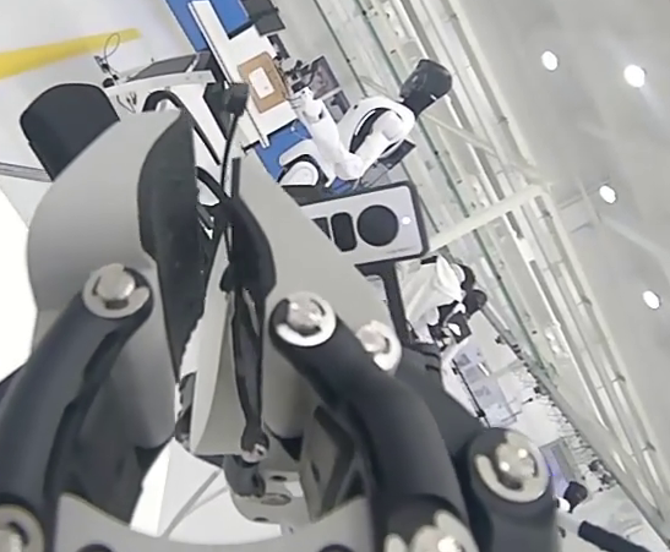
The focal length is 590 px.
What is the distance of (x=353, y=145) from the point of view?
8.242 feet

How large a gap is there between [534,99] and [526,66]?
330mm

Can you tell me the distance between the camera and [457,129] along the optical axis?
5.951 metres

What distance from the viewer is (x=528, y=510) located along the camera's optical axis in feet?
0.252

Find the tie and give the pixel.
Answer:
(232, 154)

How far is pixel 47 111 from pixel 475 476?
3.715 ft

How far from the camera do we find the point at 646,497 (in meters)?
6.333

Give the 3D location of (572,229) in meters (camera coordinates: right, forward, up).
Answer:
(2.232, 6.081, 0.473)

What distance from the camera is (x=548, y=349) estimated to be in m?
6.316

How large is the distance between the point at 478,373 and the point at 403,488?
6347 millimetres

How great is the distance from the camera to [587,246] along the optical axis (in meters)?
6.091

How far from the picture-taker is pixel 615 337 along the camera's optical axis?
20.118 ft

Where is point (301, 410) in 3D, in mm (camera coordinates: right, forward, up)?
(-5, 89, -19)

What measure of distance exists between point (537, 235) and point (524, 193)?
429 mm

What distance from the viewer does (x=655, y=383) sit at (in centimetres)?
621.1
